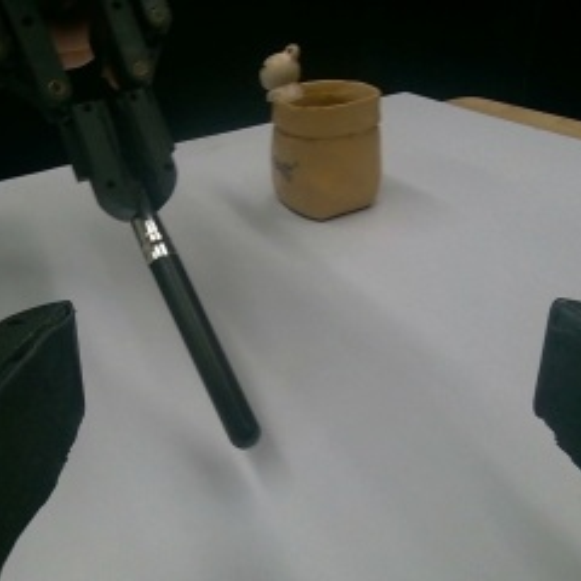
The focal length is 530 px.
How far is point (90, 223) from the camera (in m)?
0.40
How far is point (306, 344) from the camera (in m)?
0.26
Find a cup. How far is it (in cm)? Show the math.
Location: (328, 160)
Endpoints: (272, 150), (378, 150)
Apparent span = 378 - 272 = 106 px
Actual span ≈ 7.2 cm
Distance from the camera = focal length * actual span / apparent span = 530 * 7.2 / 106 = 36.0 cm
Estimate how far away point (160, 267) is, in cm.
19.1
